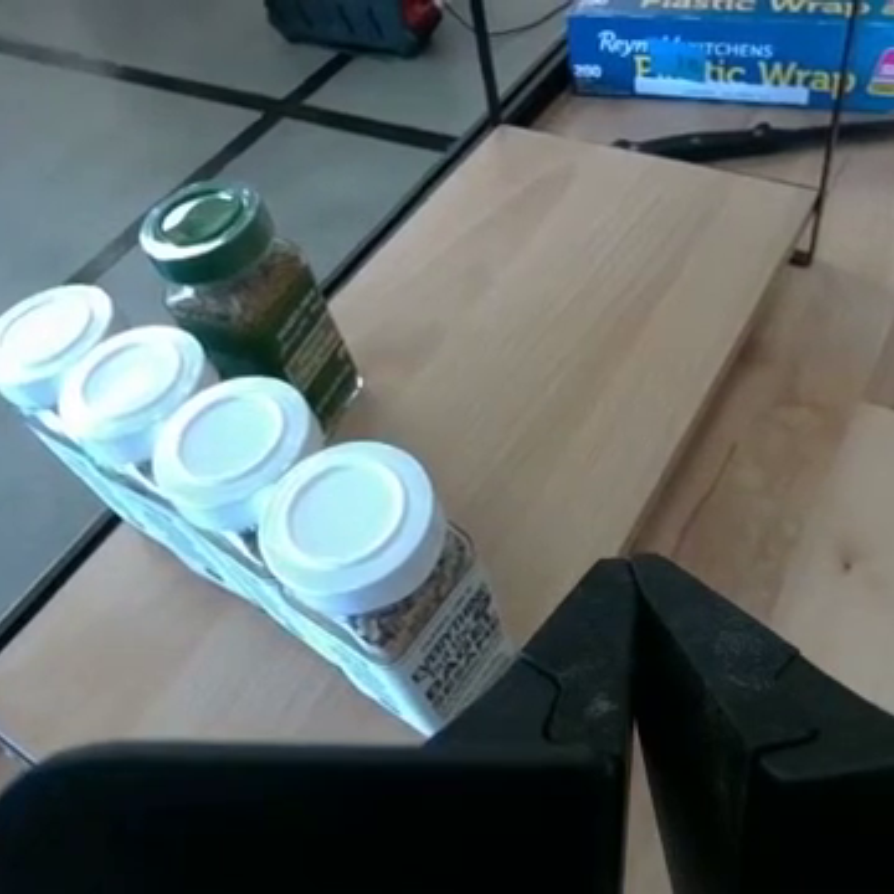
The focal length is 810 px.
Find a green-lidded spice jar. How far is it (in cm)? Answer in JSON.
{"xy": [247, 299], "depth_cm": 29.0}
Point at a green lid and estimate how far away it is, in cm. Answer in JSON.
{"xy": [207, 232], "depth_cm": 27.7}
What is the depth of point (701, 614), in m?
0.083
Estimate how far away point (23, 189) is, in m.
2.140
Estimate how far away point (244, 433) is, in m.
0.217
